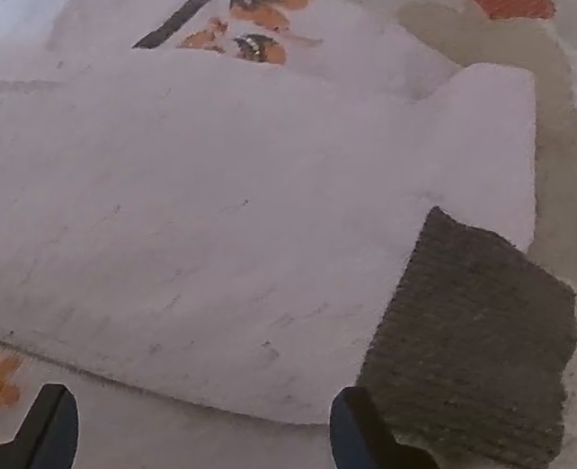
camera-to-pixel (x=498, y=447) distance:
14 cm
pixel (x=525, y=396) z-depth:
15 cm
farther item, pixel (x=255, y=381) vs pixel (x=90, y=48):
pixel (x=90, y=48)
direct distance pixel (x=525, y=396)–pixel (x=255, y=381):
8 cm
